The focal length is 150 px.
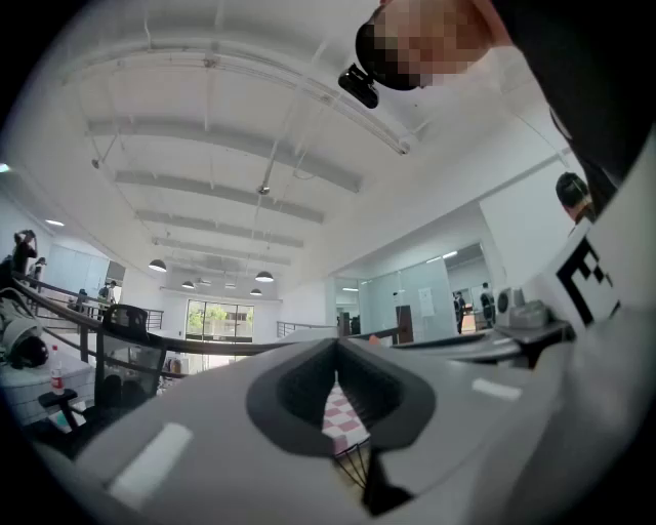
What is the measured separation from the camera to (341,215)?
11.456ft

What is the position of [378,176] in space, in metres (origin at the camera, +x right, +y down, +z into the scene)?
(0.892, -1.606, 2.631)

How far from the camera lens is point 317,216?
13.224ft

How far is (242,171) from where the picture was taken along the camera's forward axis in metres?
2.50

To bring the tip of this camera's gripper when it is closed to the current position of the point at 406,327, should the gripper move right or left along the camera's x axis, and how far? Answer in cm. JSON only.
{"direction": "right", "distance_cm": 93.9}

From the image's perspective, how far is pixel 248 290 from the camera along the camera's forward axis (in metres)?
5.79

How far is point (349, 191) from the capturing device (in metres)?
3.07

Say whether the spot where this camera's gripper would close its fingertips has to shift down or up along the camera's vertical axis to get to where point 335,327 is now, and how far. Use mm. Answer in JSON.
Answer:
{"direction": "down", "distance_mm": 1234}

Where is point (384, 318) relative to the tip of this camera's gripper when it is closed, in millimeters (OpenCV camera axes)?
(1532, 1562, 4064)

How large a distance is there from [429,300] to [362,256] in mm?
2081

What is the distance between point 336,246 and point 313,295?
1.72 meters

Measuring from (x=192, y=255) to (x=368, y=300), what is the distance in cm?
659.0

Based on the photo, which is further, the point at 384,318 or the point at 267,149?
the point at 384,318

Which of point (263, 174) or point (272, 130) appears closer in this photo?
point (272, 130)

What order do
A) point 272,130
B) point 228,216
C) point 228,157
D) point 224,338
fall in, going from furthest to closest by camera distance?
point 224,338
point 228,216
point 228,157
point 272,130

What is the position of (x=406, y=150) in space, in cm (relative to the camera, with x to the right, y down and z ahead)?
(113.3, -169.1, 190.2)

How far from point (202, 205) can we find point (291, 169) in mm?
2549

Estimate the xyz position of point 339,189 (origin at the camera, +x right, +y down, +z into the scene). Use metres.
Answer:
(0.182, -1.553, 3.105)

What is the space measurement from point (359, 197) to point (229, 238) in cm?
398.4

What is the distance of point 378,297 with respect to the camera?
4491 millimetres

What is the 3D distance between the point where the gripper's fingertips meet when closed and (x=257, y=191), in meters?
2.39

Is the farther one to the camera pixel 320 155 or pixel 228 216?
pixel 228 216

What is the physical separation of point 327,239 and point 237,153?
2676mm

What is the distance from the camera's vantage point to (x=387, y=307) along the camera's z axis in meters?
4.18

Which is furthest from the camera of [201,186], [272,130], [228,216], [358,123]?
[228,216]

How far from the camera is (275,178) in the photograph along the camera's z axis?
9.087 ft

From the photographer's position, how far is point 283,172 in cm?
263.7
